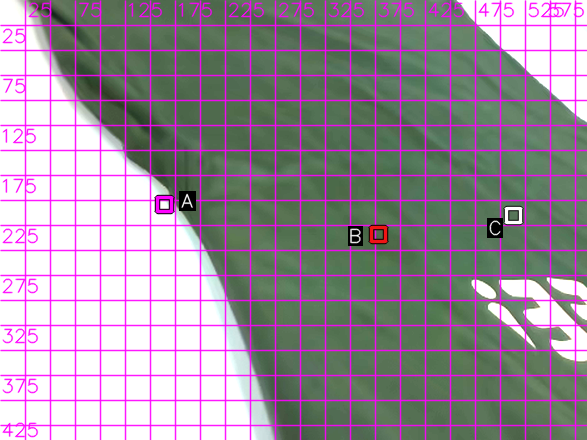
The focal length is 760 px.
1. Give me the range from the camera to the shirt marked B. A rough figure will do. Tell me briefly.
I'd say 37 cm.
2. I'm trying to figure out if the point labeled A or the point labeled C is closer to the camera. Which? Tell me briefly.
Going with the point labeled A.
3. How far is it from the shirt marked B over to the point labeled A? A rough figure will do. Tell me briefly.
They're about 11 cm apart.
